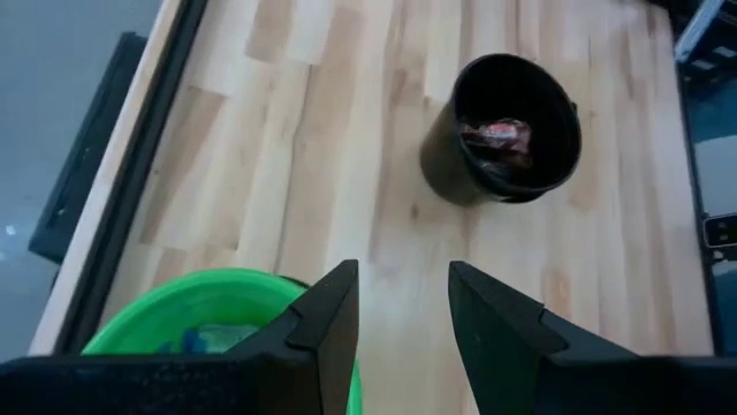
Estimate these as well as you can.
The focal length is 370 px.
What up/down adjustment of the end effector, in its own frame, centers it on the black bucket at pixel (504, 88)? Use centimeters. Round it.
Move 4 centimetres up.
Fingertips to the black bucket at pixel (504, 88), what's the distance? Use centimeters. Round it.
It measures 36 centimetres.
